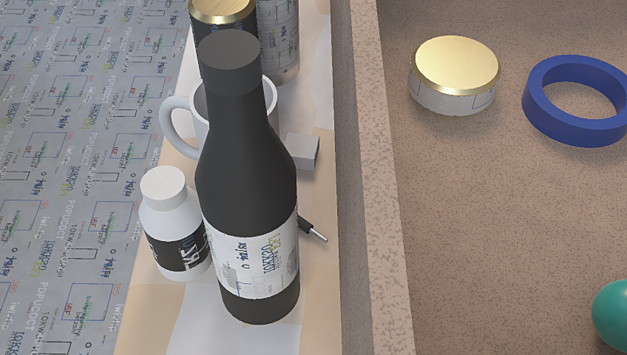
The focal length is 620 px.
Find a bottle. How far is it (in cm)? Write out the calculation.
Location: (246, 185)
Opposite edges: (194, 179), (295, 174)
Size in pixels = √((295 - 194)² + (179 - 174)²) = 101 px
Physical size ≈ 5.8 cm
Distance = focal length × physical size / size in pixels = 620 × 5.8 / 101 = 35.6 cm
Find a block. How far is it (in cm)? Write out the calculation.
Location: (303, 149)
Opposite edges: (298, 168), (303, 135)
Size in pixels = √((303 - 298)² + (168 - 135)²) = 33 px
Physical size ≈ 3.0 cm
Distance = focal length × physical size / size in pixels = 620 × 3.0 / 33 = 56.4 cm
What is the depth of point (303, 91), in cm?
61.2
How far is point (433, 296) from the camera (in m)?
0.47
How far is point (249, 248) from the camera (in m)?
0.37
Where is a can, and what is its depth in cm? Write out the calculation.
Location: (453, 75)
Opposite edges: (410, 67), (497, 85)
Size in pixels = √((497 - 410)² + (85 - 67)²) = 89 px
Physical size ≈ 8.2 cm
Distance = focal length × physical size / size in pixels = 620 × 8.2 / 89 = 57.1 cm
